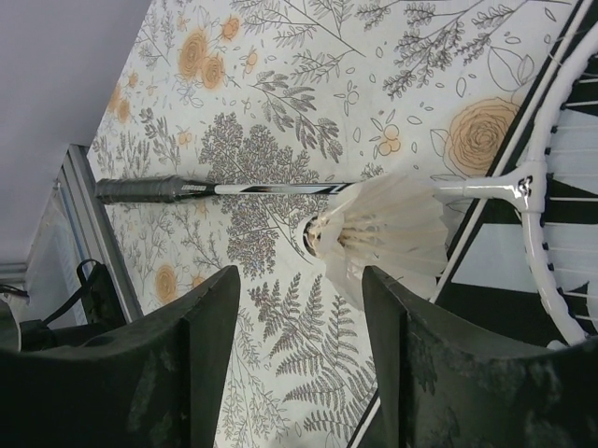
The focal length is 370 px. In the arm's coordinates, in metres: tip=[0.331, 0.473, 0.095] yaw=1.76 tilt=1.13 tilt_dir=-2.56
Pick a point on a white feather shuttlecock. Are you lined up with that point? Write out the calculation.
White feather shuttlecock: at (383, 223)
Where the gripper would land if lowered vertically: (357, 274)
Offset right in the picture ~ 0.014 m
Offset up in the picture ~ 0.025 m
Picture right, in the arm's axes = (cos(yaw), sin(yaw)) = (cos(1.76), sin(1.76)) = (-0.188, 0.982)
Picture up, in the arm's axes = (-sin(yaw), cos(yaw)) = (-0.982, -0.188)
Move = offset right * picture right + offset up * picture up = 0.014 * (-0.188, 0.982) + 0.025 * (-0.982, -0.188) = (-0.027, 0.009) m
Goal = tip + move = (0.331, 0.473) + (-0.027, 0.009) = (0.304, 0.482) m
Distance to move = sqrt((-0.027)**2 + 0.009**2) = 0.028 m
Lined up (within 0.02 m)? 0.028 >= 0.02, so no
